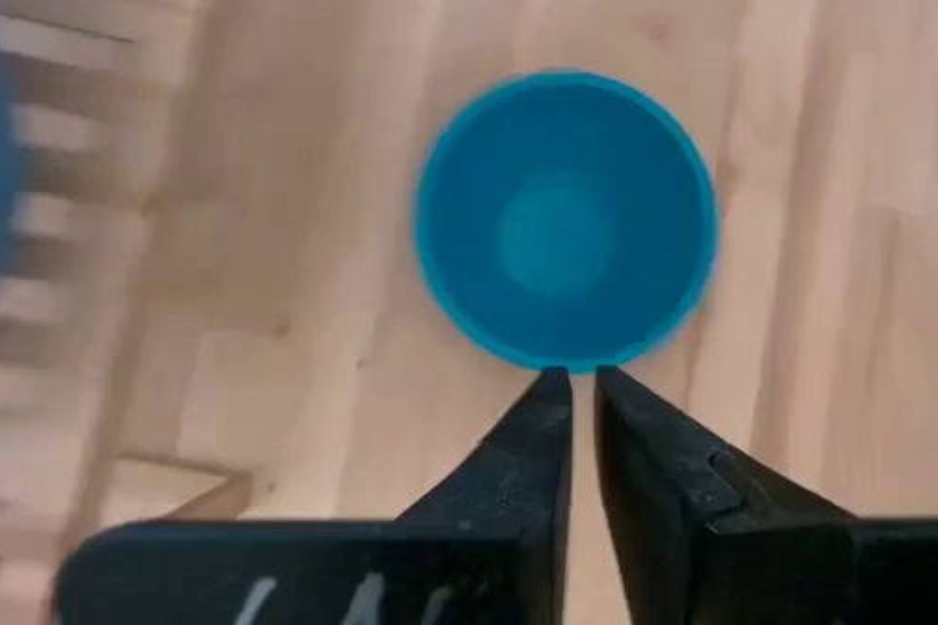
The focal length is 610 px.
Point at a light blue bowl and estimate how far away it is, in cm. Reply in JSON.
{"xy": [565, 226], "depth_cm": 36.6}
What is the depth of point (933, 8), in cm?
40.5
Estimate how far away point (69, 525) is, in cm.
17.8
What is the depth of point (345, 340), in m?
0.35
